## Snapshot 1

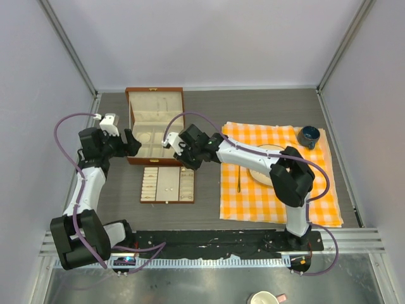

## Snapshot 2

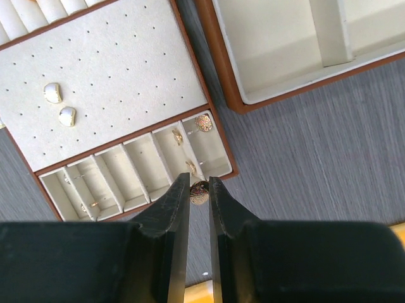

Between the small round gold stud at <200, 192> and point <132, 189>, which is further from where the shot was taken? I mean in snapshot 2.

point <132, 189>

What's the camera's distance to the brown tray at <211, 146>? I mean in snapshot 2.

0.213 m

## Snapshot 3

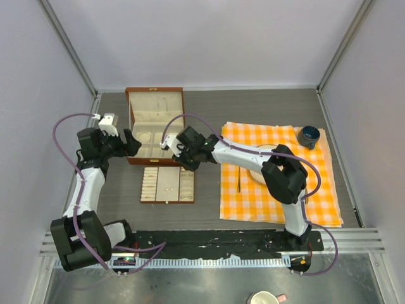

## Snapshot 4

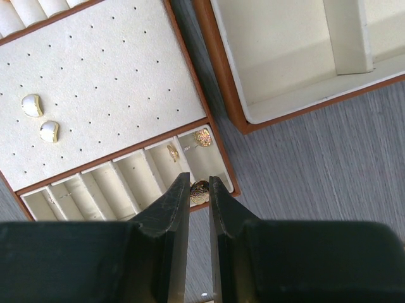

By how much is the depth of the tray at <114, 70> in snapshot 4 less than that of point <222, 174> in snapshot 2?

0.045 m

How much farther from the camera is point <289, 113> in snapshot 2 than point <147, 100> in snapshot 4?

0.051 m

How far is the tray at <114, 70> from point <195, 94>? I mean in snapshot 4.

0.053 m

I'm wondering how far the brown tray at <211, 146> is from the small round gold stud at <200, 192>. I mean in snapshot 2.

0.072 m

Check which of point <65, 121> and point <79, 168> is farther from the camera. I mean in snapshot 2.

point <79, 168>

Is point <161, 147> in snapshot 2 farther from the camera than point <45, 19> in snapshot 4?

yes

